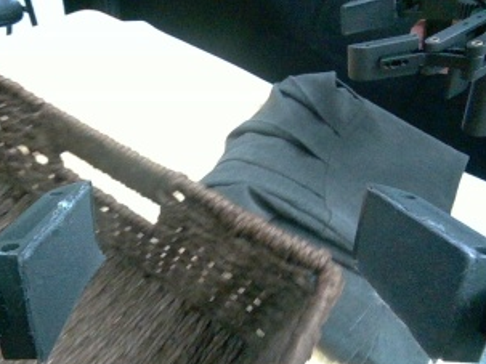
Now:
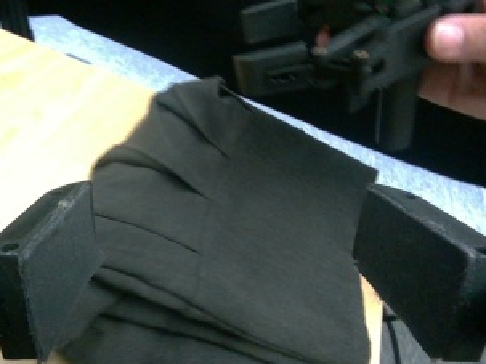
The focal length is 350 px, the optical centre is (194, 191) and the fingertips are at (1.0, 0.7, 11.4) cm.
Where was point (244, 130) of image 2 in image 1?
[353, 115]
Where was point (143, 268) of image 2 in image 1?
[292, 197]
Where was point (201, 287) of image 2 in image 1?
[332, 217]
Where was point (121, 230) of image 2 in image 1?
[270, 175]
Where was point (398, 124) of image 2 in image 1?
out of view
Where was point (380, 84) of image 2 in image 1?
out of view
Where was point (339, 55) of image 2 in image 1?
[451, 44]
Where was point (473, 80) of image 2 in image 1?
out of view
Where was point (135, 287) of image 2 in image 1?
[287, 209]
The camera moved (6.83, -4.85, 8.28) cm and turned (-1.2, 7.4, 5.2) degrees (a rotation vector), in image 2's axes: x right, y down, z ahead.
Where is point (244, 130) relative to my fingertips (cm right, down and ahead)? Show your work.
Same point in image 1: (353, 115)
Lens distortion: small
With the camera's turn undone = (353, 115) rotated by (1.2, -7.4, -5.2) degrees = (295, 99)
Parallax in x = 295 - 244 = 51 px
Pixels from centre = 295 - 194 = 101 px
Depth = (focal length · move right - pixels from centre · move ahead) / parallax = (350 · 6.83 - 101 · 8.28) / 51 = (2390.5 - 836.28) / 51 = 1554.22 / 51 = 30.5 cm
Right of the camera = (x - centre x) · depth / focal length = (244 - 194) · 30.5 / 350 = 4.4 cm
Down from the camera = (y - centre y) · depth / focal length = (130 - 191) · 30.5 / 350 = -5.3 cm
From the fingertips = (right, down, depth) - fingertips = (4.4, -5.3, 30.5) - (1.0, 0.7, 11.4) = (3.4, -6.0, 19.1) cm
Would closing now pinch that exact spot? no
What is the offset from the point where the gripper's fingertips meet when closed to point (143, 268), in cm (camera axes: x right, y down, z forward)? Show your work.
Same point in image 1: (292, 197)
Lens distortion: small
With the camera's turn undone = (292, 197) rotated by (1.2, -7.4, -5.2) degrees = (245, 183)
Parallax in x = 245 - 143 = 102 px
Pixels from centre = 245 - 194 = 51 px
Depth = (focal length · move right - pixels from centre · move ahead) / parallax = (350 · 6.83 - 51 · 8.28) / 102 = (2390.5 - 422.28) / 102 = 1968.22 / 102 = 19.3 cm
Right of the camera = (x - centre x) · depth / focal length = (143 - 194) · 19.3 / 350 = -2.8 cm
Down from the camera = (y - centre y) · depth / focal length = (268 - 191) · 19.3 / 350 = 4.2 cm
From the fingertips = (right, down, depth) - fingertips = (-2.8, 4.2, 19.3) - (1.0, 0.7, 11.4) = (-3.8, 3.5, 7.9) cm
Would closing now pinch that exact spot? no
